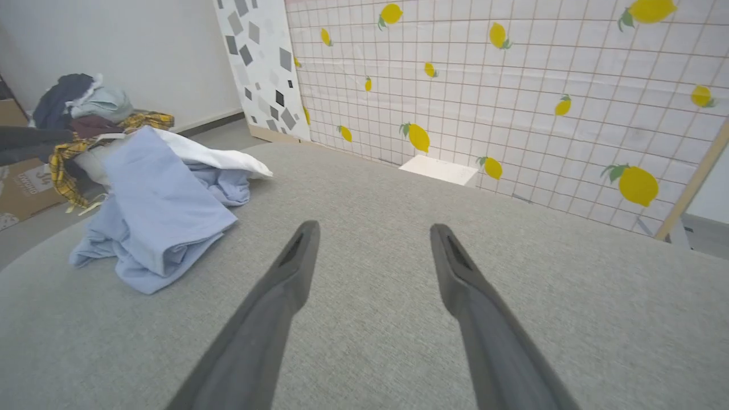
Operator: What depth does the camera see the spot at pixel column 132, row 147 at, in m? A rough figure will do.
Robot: Roughly 0.32 meters.
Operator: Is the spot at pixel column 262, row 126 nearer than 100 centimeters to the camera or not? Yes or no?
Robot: No.
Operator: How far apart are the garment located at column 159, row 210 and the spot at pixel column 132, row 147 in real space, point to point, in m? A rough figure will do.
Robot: Roughly 0.11 meters.
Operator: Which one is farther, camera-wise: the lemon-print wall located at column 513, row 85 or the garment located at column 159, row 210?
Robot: The lemon-print wall.
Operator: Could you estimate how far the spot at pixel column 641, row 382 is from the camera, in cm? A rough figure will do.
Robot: Roughly 16 centimeters.
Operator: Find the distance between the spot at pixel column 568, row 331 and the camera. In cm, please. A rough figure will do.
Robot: Roughly 20 centimeters.
